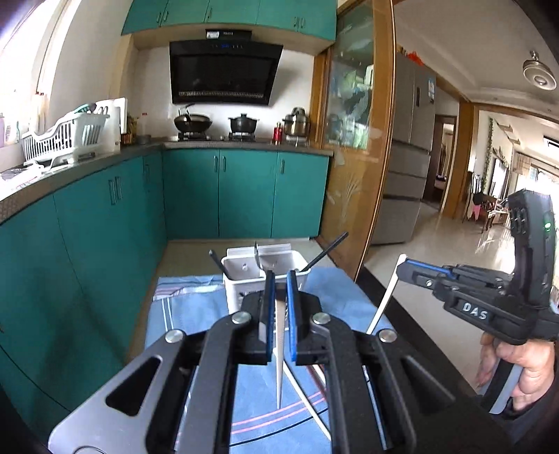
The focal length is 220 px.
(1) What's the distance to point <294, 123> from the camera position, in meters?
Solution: Around 1.769 meters.
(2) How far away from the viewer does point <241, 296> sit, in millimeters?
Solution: It's about 331 millimeters away.
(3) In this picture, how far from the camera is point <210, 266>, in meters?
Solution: 1.364 meters, roughly.
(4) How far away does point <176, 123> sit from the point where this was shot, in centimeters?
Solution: Estimated at 141.1 centimeters.
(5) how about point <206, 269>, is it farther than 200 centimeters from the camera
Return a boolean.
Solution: false
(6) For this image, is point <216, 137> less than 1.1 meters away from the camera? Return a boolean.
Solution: false
